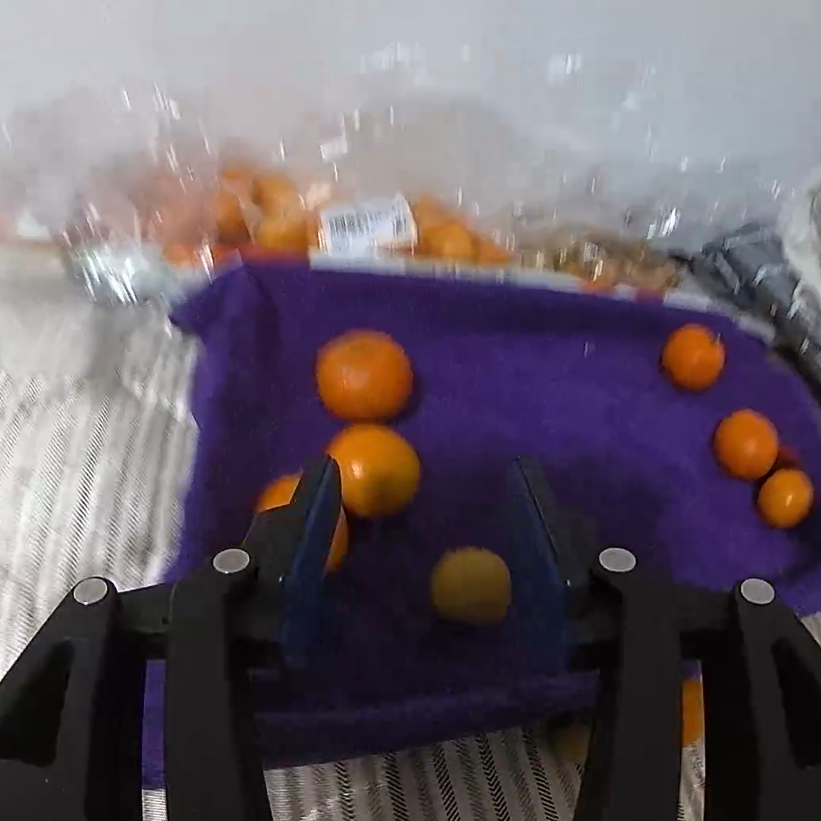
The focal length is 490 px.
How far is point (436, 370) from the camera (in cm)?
24.3
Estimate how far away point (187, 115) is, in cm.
25.5
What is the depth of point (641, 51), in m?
0.350
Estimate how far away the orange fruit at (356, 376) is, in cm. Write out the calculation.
Physical size ≈ 4.1 cm
Endpoints: (315, 376), (413, 376)
Size in the image = 413 - 315 = 98 px
Distance = focal length · physical size / size in the image = 490 · 4.1 / 98 = 20.5 cm
